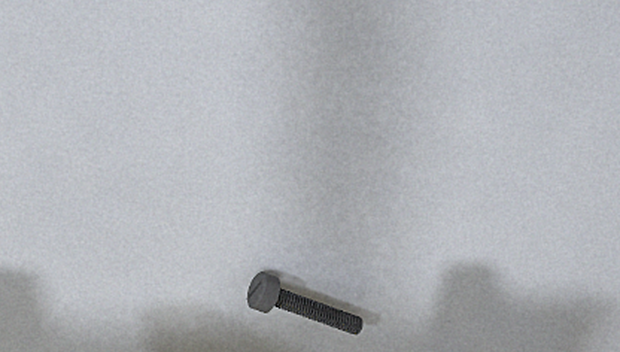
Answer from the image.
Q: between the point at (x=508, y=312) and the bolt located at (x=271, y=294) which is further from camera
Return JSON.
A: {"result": "point at (x=508, y=312)"}
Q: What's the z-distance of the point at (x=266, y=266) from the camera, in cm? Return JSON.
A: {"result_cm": 13.8}
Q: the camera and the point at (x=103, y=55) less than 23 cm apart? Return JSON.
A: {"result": true}
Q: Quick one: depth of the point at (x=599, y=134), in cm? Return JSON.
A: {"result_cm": 12.6}
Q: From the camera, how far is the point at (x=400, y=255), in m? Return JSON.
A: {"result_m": 0.140}
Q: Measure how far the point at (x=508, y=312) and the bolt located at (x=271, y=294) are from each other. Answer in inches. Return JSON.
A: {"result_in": 2.1}
